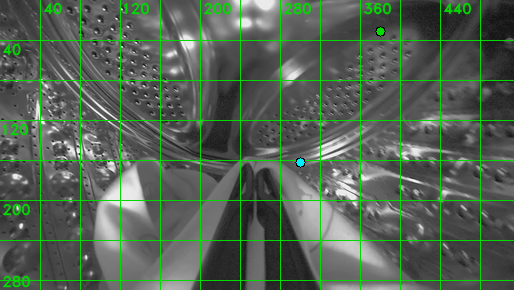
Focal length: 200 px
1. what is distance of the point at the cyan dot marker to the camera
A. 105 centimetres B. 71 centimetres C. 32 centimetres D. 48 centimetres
C
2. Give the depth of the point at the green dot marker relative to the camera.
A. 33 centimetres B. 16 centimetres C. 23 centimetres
C
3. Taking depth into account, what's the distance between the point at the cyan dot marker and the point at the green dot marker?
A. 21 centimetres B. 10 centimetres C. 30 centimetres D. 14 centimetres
A
